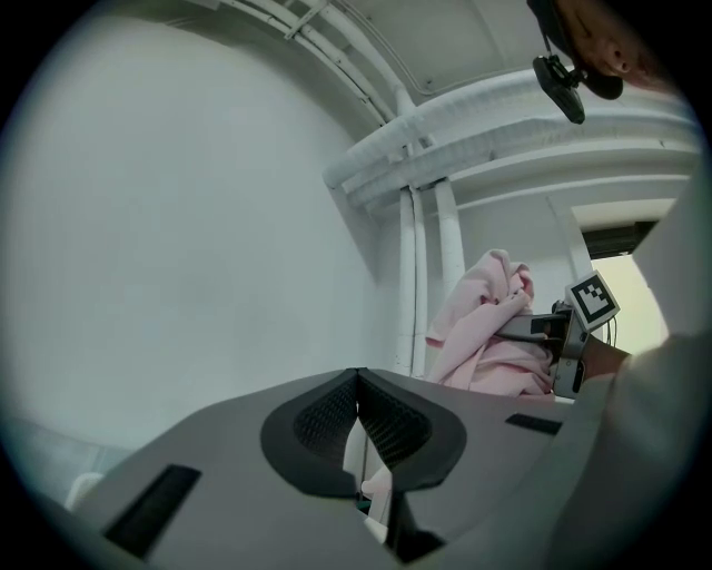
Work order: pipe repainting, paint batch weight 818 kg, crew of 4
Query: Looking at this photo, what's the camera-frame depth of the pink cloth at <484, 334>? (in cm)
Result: 19.3 cm
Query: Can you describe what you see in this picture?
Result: A wide-angle view shows a white room with pipes along the wall and ceiling, a bunch of pink cloth, grippers and part of a person at the right.
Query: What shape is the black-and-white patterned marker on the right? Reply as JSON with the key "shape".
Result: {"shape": "square"}
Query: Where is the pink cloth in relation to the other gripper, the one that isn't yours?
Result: The pink cloth is in the other gripper's jaws.
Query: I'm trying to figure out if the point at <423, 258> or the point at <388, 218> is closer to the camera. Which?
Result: The point at <423, 258>
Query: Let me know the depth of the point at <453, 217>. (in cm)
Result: 64.3 cm
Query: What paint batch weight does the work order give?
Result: 818 kg
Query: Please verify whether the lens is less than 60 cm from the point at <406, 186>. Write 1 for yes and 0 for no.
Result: 0
